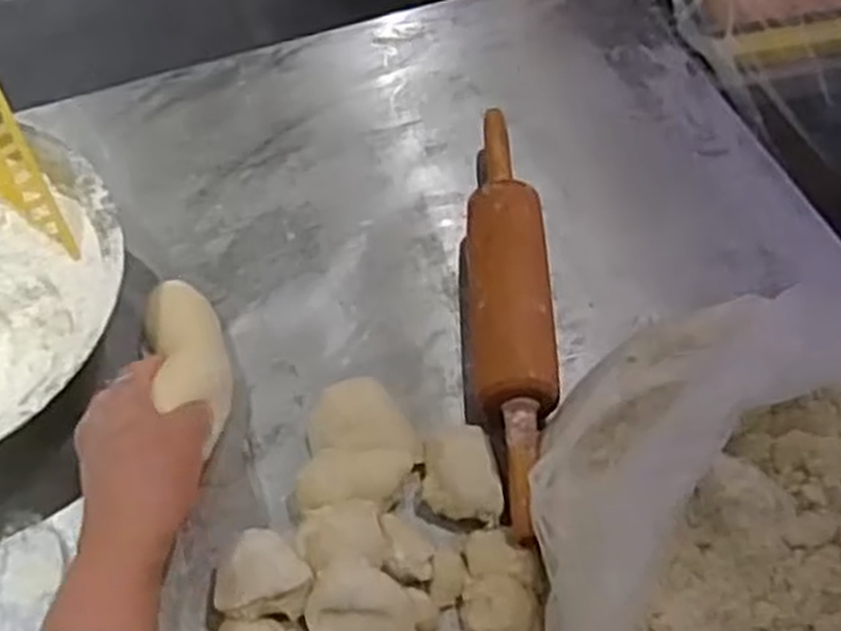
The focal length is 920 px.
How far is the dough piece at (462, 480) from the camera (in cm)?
54.6
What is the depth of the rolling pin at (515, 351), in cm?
61.3
